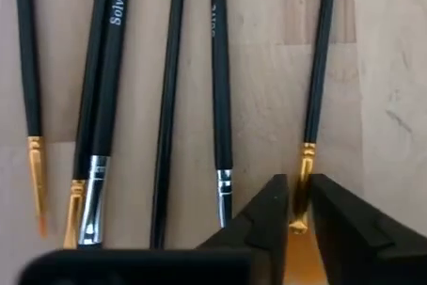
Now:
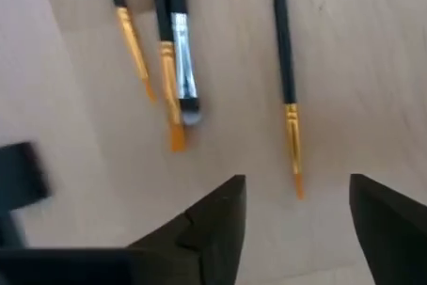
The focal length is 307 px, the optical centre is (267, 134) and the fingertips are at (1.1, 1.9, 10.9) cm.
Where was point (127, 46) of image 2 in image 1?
[31, 178]
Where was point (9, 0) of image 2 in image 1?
out of view
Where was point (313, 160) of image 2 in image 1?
out of view
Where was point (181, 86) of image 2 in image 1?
[82, 231]
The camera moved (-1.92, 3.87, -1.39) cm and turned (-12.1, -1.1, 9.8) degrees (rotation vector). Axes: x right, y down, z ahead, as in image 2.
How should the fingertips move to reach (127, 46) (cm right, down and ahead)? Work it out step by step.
Same point in image 1: (31, 178)
Lens distortion: small
Corrected for the turn = (31, 178) rotated by (12.1, 1.1, -9.8) degrees = (50, 151)
Shift in y = 151 − 46 = 105 px
Pixels from centre = 151 − 134 = 17 px
Depth = (focal length × move down − pixels from centre × move ahead) / shift = (307 × 3.87 − 17 × (-1.39)) / 105 = (1188.09 − (-23.63)) / 105 = 1211.72 / 105 = 11.5 cm
Right of the camera = (x − centre x) × depth / focal length = (127 − 267) × 11.5 / 307 = -5.2 cm
Down from the camera = (y − centre y) × depth / focal length = (46 − 134) × 11.5 / 307 = -3.3 cm
From the fingertips = (right, down, depth) − fingertips = (-5.2, -3.3, 11.5) − (1.1, 1.9, 10.9) = (-6.3, -5.2, 0.6) cm
Between the fingers? no
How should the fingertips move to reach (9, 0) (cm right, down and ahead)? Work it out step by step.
Same point in image 1: out of view, so can't triangulate
Depth ≈ 11.1 cm
Right of the camera = (x − centre x) × depth / focal length = (9 − 267) × 11.1 / 307 = -9.3 cm
Down from the camera = (y − centre y) × depth / focal length = (0 − 134) × 11.1 / 307 = -4.8 cm
From the fingertips = (right, down, depth) − fingertips = (-9.3, -4.8, 11.1) − (1.1, 1.9, 10.9) = (-10.4, -6.7, 0.2) cm
Between the fingers? no
